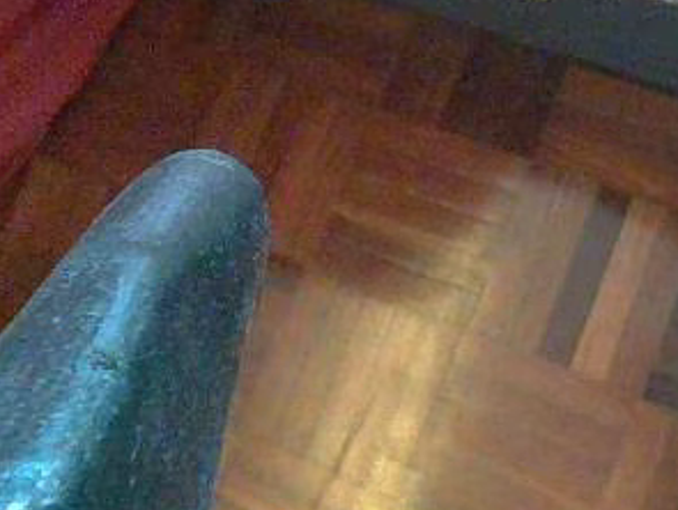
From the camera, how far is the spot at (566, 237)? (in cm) ~65.2 centimetres
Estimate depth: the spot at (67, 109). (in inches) ~31.4 inches
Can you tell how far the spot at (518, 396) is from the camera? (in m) ~0.649 metres
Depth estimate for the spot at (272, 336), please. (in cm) ~71.9 centimetres
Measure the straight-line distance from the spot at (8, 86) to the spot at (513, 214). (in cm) ~39.0 centimetres
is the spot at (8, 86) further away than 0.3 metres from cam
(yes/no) yes
